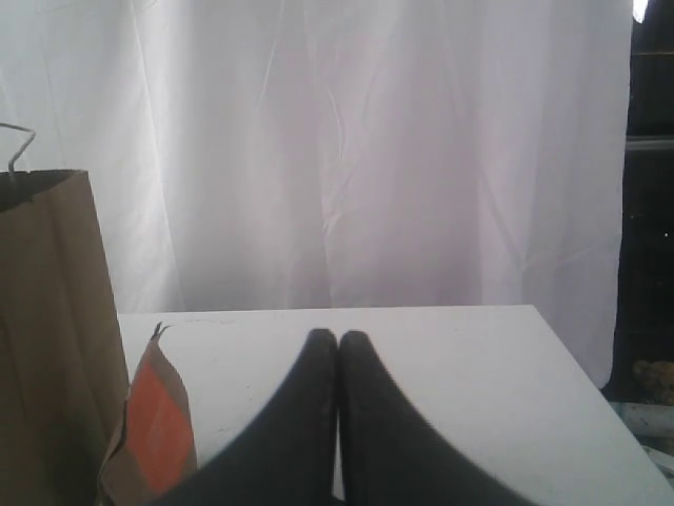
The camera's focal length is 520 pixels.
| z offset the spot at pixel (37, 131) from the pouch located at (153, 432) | 0.464 meters |
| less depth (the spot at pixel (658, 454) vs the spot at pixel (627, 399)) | the spot at pixel (658, 454) |
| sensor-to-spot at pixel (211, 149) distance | 0.769 meters |
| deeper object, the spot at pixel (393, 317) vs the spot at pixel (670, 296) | the spot at pixel (670, 296) |
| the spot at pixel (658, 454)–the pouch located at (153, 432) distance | 0.991 meters |
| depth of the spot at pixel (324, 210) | 0.794 meters |
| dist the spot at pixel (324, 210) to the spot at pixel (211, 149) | 0.192 meters |
